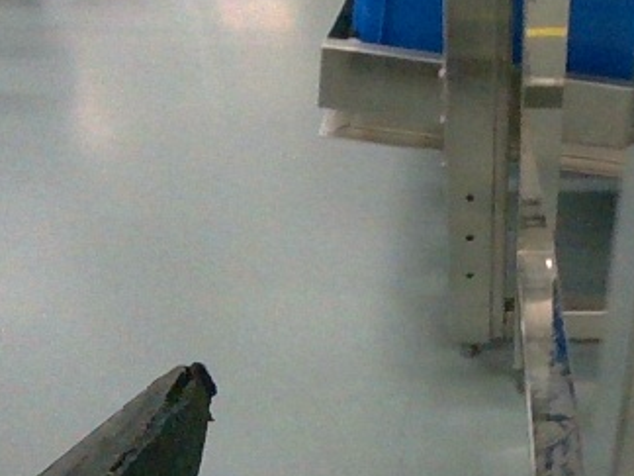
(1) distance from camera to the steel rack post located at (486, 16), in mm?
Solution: About 700mm from the camera.
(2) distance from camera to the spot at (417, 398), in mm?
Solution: About 886mm from the camera.
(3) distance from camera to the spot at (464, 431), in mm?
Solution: About 838mm from the camera.
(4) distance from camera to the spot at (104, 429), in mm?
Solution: About 92mm from the camera.
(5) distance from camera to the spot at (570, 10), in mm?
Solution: About 787mm from the camera.
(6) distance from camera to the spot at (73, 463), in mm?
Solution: About 87mm from the camera.
